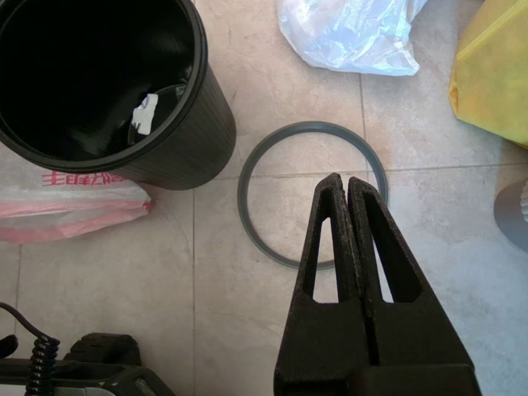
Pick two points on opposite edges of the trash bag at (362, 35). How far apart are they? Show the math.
Actual span ~ 20.7 cm
Edge pixels: (284, 35), (408, 35)
Apparent span = 408 - 284 = 124 px
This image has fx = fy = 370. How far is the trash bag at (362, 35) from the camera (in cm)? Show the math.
Distance = focal length * actual span / apparent span = 370 * 20.7 / 124 = 61.8 cm
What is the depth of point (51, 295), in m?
0.622
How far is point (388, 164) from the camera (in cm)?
63.6
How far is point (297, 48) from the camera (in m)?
0.623
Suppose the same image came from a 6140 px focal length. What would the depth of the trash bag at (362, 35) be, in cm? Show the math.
Distance = focal length * actual span / apparent span = 6140 * 20.7 / 124 = 1025.0 cm
